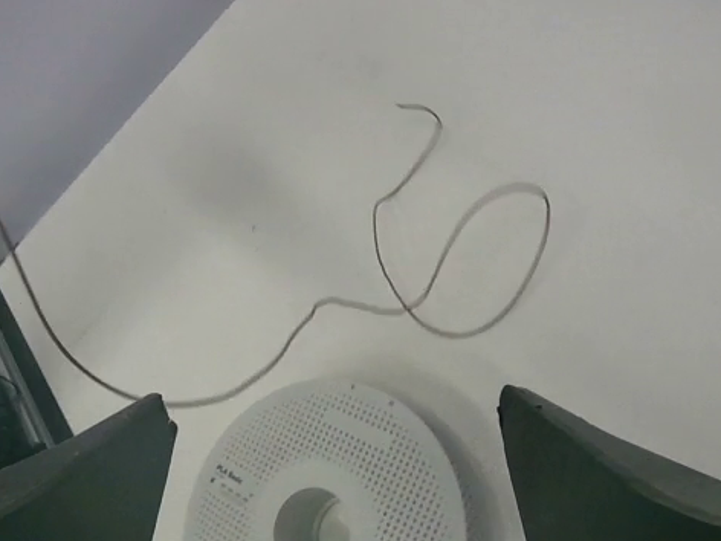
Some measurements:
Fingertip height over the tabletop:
27.9 centimetres
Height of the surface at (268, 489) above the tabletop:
6.4 centimetres
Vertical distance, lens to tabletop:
40.9 centimetres
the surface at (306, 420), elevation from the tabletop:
6.4 centimetres
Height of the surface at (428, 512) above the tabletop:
6.4 centimetres
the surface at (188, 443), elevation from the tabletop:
0.0 centimetres
